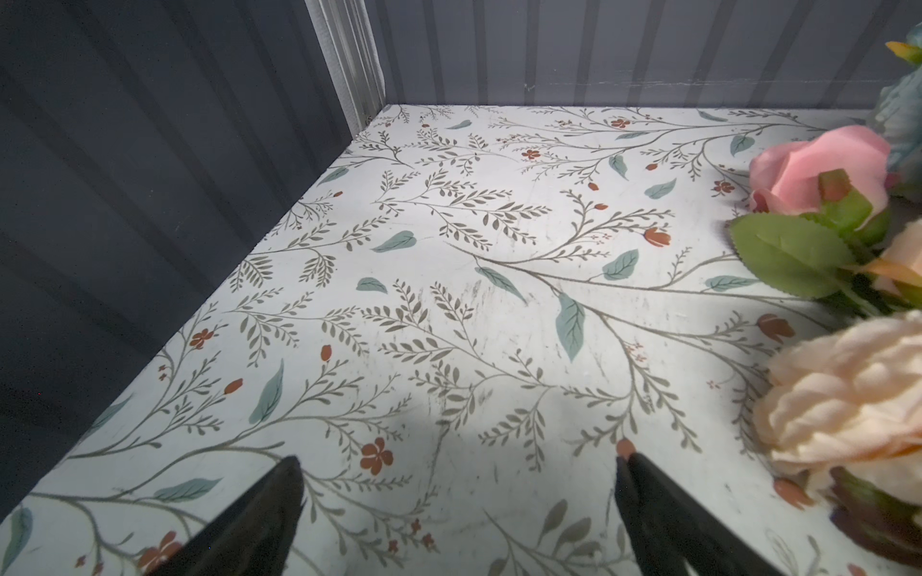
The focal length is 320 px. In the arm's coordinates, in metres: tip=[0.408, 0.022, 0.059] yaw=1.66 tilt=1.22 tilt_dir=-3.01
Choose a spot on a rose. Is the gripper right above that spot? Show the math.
Rose: pixel (785, 169)
Spot straight below the gripper: (473, 506)
Offset right in the picture ≈ 0.181 m
Offset up in the picture ≈ 0.139 m
Picture right, in the arm's axes = (cos(yaw), sin(yaw)) = (cos(1.66), sin(1.66)) = (-0.089, 0.996)
Picture up, in the arm's axes = (-sin(yaw), cos(yaw)) = (-0.996, -0.089)
Move = offset right · picture right + offset up · picture up = 0.181 · (-0.089, 0.996) + 0.139 · (-0.996, -0.089) = (-0.155, 0.168) m
Goal = tip + move = (0.408, 0.022) + (-0.155, 0.168) = (0.253, 0.190) m
Length of the move = √((-0.155)² + 0.168²) = 0.229 m
Lined up (within 0.02 m)? 0.229 ≥ 0.02, so no
